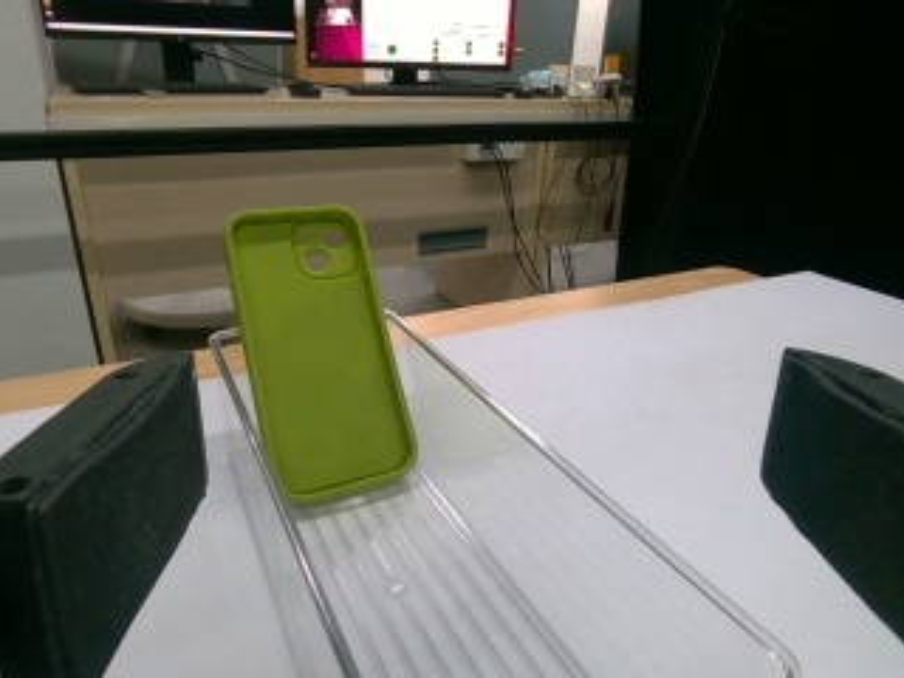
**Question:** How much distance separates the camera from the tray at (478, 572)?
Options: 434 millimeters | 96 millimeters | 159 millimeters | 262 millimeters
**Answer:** 262 millimeters

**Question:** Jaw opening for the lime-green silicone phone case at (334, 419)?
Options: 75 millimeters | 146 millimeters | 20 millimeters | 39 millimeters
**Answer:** 75 millimeters

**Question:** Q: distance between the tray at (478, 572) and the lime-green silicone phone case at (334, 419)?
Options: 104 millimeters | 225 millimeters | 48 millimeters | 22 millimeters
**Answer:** 104 millimeters

